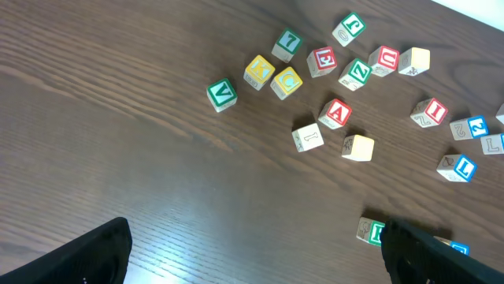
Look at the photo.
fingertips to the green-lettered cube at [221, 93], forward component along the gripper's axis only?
about 254 mm
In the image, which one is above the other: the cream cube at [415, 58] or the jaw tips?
the cream cube at [415, 58]
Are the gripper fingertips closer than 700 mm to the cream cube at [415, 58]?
yep
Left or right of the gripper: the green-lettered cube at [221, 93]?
left
